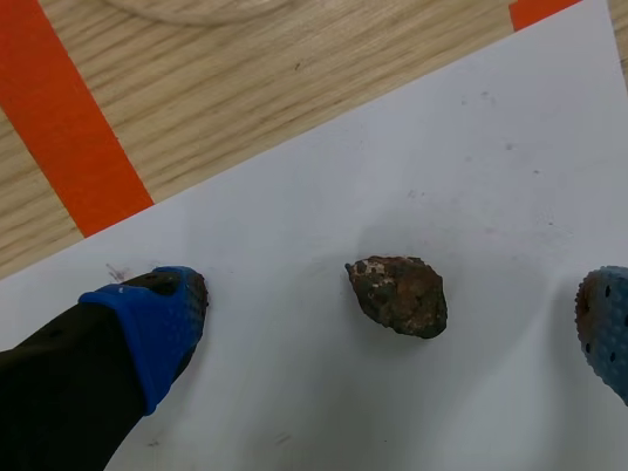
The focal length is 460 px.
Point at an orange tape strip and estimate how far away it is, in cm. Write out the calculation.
Position in the image: (57, 116)
Edge pixels: (15, 130), (88, 88)
Size in the image = sqrt((88 - 15)**2 + (130 - 88)**2) = 84 px
Real size ~ 2.0 cm
Depth = focal length * real size / size in the image = 460 * 2.0 / 84 = 11.0 cm
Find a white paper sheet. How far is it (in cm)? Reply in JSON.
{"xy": [326, 469], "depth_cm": 14.0}
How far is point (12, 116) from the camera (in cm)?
10.6
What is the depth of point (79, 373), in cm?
7.2
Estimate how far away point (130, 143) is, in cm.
11.0
